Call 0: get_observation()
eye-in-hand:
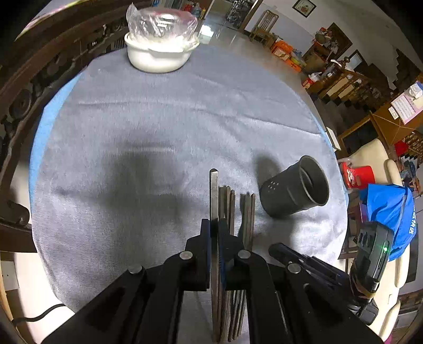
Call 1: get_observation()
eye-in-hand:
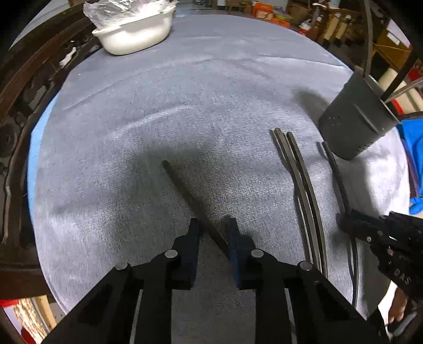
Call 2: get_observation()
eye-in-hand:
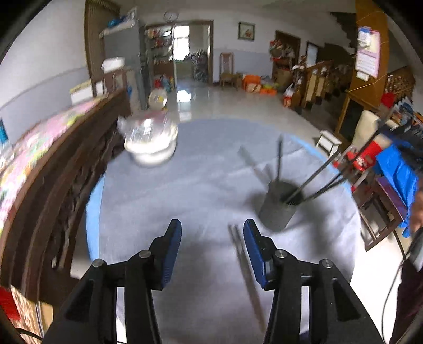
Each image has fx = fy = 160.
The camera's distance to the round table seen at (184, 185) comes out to 45 centimetres.
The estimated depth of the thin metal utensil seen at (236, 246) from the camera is 32 centimetres.
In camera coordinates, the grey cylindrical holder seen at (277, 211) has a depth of 29 centimetres.
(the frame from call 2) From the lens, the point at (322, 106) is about 237 centimetres away.
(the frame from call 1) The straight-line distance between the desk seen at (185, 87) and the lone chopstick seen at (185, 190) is 13 centimetres.
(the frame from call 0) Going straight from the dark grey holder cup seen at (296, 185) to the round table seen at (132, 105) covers 31 centimetres.
